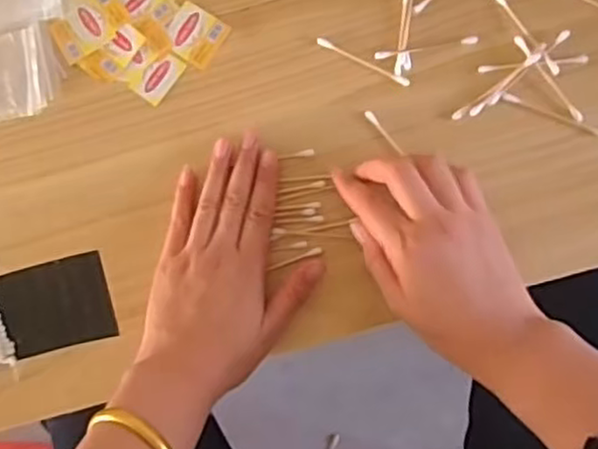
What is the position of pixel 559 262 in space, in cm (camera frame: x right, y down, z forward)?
(17.1, 2.3, 48.4)

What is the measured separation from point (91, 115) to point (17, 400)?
21.2 cm

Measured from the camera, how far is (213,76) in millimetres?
505

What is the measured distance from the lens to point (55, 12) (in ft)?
1.672

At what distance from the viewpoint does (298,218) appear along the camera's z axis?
0.488 metres

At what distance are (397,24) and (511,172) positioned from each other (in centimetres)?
12.9

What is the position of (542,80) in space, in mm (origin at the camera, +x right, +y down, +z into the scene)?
(163, -99, 479)

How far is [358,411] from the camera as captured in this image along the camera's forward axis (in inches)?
37.57

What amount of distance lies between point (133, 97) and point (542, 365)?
0.324 metres

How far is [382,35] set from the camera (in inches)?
19.30

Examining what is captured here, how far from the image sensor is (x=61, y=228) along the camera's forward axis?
19.91 inches

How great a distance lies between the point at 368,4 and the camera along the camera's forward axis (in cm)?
49.4

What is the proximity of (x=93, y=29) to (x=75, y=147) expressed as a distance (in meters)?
0.091

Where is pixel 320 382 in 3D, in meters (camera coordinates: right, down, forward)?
(0.025, 0.203, 0.955)

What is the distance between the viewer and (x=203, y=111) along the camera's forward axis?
505 mm

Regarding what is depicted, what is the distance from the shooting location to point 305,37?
49.9 centimetres

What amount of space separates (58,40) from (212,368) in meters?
0.271

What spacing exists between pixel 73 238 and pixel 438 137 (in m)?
0.270
